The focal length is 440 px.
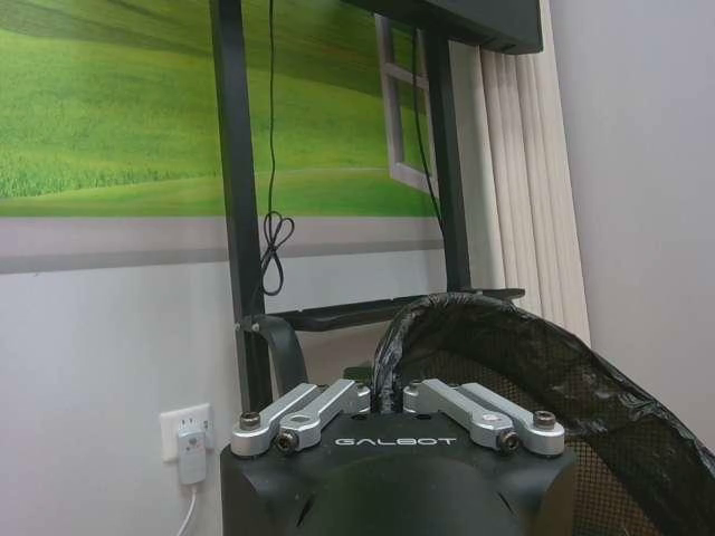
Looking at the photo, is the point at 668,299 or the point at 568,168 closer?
the point at 668,299

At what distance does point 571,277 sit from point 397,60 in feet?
2.45

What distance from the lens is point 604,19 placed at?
3.848 ft

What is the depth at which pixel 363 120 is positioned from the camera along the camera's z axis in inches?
40.93

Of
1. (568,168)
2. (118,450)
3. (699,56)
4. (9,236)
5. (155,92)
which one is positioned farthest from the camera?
(568,168)

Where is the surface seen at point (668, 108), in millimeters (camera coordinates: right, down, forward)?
(763, -411, 1077)

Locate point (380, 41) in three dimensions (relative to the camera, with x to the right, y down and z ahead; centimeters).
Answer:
(5.1, -57.7, 108.3)

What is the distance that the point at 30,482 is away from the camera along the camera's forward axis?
652 mm

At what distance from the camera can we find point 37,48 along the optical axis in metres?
0.69

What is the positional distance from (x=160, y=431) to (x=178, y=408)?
4.6 cm

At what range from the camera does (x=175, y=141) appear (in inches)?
31.36

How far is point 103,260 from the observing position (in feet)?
2.37

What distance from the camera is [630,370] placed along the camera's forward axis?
47.07 inches

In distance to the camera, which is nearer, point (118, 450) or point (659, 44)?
point (118, 450)

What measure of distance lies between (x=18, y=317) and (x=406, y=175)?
0.83 meters

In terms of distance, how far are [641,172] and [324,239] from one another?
0.85m

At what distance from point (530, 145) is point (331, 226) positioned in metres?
0.59

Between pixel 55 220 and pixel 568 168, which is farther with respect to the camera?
pixel 568 168

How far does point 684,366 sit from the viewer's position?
3.608ft

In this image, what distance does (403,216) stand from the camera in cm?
109.3

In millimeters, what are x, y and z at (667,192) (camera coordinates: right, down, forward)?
(772, -206, 1095)

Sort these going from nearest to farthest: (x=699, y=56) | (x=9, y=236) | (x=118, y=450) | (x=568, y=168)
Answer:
(x=9, y=236)
(x=118, y=450)
(x=699, y=56)
(x=568, y=168)

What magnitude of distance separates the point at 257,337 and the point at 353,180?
46.6 cm
